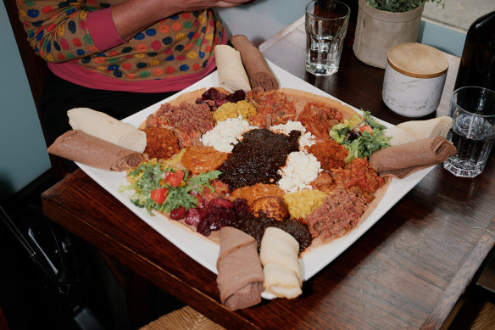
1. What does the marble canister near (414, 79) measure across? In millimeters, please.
It measures about 102 mm.
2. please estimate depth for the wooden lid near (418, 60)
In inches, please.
50.5 in or so.
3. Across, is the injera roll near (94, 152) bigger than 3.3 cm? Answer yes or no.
Yes.
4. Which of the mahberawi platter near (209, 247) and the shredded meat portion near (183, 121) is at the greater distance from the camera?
The shredded meat portion, by depth.
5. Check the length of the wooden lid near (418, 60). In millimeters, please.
That's around 103 mm.
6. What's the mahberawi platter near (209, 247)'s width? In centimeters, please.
47.3 cm wide.
